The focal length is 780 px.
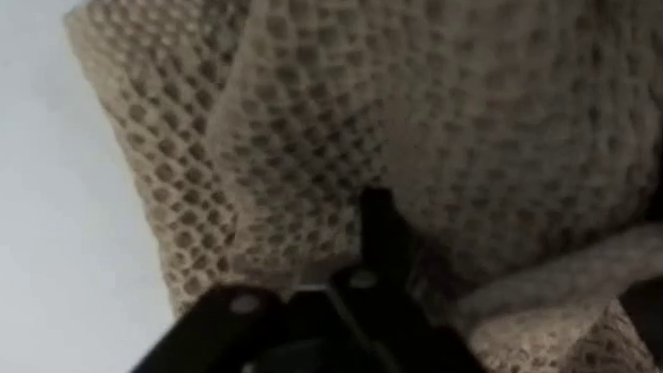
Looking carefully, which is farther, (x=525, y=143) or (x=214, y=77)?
(x=214, y=77)

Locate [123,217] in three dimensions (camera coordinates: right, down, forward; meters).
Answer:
(-0.050, 0.007, 0.189)

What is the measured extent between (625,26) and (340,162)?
5.7cm

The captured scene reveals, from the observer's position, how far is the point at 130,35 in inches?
5.99

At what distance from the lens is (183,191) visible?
0.537 ft

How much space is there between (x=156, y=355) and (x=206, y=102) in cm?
6.4

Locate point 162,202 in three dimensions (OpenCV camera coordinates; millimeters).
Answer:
(-35, 3, 166)

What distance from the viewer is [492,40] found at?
0.12 m

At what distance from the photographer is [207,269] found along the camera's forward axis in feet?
0.55

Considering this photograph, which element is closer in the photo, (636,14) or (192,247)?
(636,14)

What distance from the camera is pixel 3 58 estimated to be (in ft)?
0.55

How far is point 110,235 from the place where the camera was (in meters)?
0.19

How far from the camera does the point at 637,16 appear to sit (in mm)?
125

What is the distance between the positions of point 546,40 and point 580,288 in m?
0.04

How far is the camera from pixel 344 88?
141 mm

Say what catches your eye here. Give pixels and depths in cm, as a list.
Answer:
- cloth (505,44): 12.3 cm
